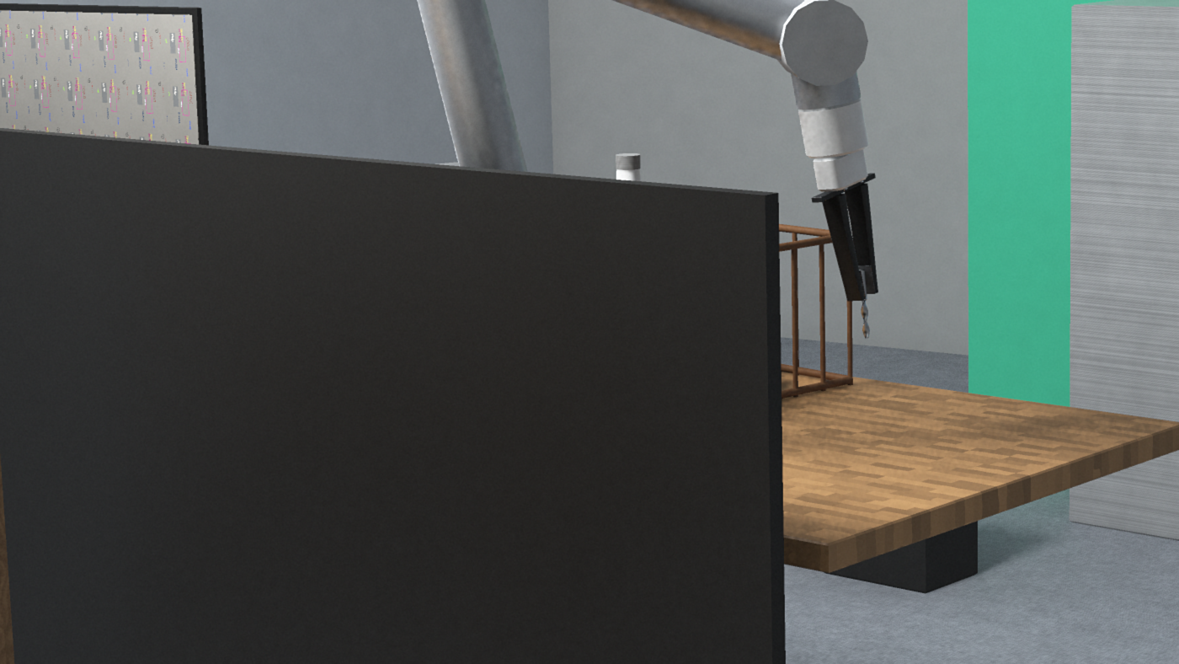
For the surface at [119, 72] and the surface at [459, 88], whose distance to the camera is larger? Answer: the surface at [119, 72]
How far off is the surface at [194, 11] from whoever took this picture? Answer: 329 cm
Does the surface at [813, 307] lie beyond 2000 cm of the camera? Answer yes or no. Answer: no
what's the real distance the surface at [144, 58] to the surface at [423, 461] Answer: 82 cm
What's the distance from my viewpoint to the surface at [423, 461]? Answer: 282 cm
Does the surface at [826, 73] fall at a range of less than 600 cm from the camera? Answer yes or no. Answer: yes
